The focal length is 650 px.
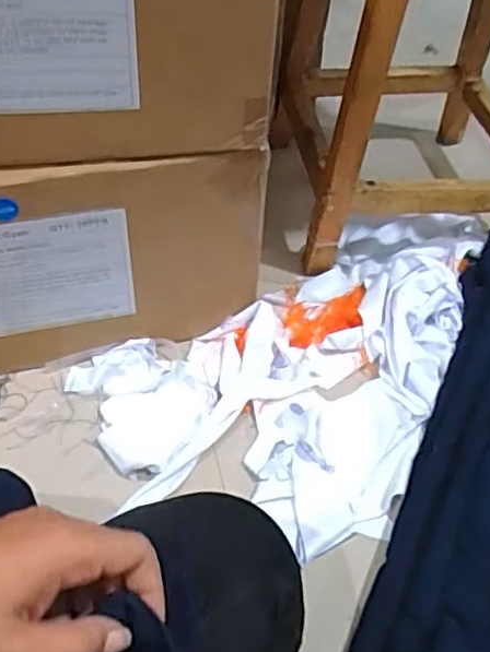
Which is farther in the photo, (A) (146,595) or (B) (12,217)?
(B) (12,217)

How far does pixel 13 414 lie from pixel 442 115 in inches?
31.16

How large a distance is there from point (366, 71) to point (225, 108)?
189mm

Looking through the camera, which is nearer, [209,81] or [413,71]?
[209,81]

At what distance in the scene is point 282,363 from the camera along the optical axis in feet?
2.40

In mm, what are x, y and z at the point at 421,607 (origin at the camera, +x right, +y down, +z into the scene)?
(139, 220, 522)

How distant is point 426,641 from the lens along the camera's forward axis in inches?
19.36

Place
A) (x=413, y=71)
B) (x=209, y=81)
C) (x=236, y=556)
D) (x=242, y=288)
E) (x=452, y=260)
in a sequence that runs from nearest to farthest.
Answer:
(x=236, y=556), (x=209, y=81), (x=242, y=288), (x=452, y=260), (x=413, y=71)

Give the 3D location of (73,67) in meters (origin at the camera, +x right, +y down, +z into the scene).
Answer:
(-0.133, -0.202, 0.498)

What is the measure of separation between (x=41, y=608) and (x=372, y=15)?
1.873ft

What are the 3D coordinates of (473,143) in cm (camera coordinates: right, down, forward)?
(38.6, -31.0, 107.4)

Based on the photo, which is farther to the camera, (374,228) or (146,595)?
(374,228)

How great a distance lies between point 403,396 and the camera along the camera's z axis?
0.72 m

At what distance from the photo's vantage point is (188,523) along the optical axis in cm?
48.3

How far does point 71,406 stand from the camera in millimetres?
712

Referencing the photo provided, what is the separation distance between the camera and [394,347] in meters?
0.76

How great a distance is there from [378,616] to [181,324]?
36.3 cm

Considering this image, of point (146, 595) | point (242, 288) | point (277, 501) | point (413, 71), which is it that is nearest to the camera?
point (146, 595)

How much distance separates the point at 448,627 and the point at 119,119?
474 millimetres

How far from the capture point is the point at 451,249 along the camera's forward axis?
85.7 centimetres

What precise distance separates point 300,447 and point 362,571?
13.1 centimetres

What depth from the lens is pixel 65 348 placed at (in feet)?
2.39

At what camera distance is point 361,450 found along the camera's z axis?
677mm
